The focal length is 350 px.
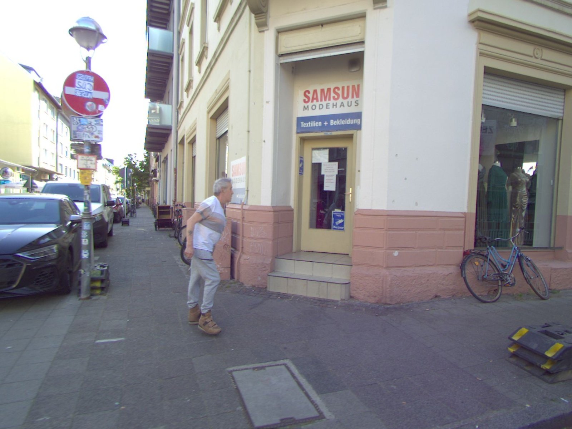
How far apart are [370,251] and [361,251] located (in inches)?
5.1

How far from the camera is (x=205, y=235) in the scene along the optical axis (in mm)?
3926

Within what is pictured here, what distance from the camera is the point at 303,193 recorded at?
21.3ft

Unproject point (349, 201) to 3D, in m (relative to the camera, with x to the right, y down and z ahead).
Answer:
(1.07, -0.22, 5.94)

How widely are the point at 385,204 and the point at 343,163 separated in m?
1.48

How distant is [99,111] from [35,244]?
74.4 inches

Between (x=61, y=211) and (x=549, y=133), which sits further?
(x=549, y=133)

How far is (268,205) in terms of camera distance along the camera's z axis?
555 centimetres

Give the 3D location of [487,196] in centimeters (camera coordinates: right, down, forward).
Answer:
(376, -33, 675)

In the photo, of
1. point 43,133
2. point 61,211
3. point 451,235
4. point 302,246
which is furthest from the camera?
point 43,133

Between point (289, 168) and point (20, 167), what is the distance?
34.2 metres

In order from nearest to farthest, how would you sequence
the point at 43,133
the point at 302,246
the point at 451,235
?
the point at 451,235, the point at 302,246, the point at 43,133

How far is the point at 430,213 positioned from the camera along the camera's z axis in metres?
5.21

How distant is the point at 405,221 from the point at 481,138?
4331 mm

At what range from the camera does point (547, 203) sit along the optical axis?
6659mm

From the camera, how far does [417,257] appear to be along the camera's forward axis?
16.9 feet

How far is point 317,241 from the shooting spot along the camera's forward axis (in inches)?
253

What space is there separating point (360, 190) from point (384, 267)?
1.08 meters

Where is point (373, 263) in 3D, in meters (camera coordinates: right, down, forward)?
(1.20, 0.65, 4.92)

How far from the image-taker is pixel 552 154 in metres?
6.65

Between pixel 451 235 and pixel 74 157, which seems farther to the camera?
pixel 451 235

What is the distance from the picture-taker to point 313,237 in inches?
254

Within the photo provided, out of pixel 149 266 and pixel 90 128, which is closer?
pixel 90 128
